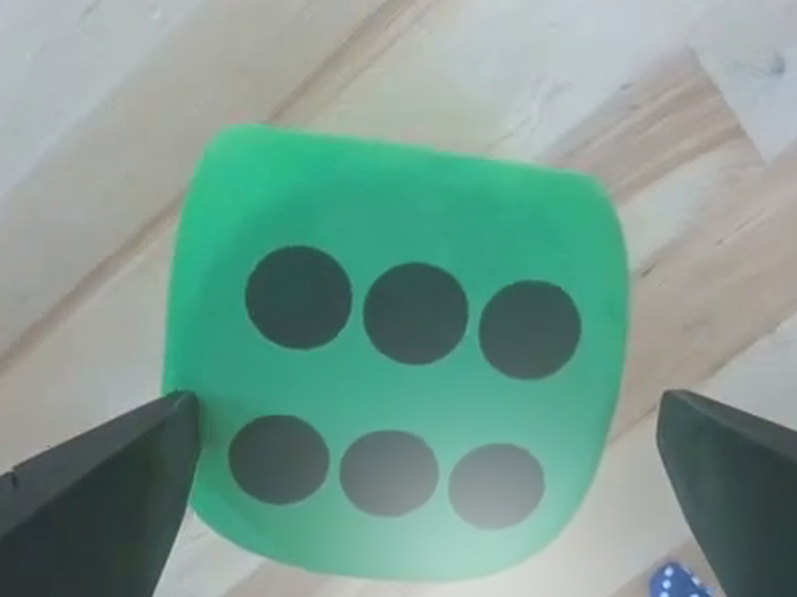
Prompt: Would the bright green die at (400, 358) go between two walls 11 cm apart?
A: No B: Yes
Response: B

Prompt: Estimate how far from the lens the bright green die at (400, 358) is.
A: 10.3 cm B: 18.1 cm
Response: A

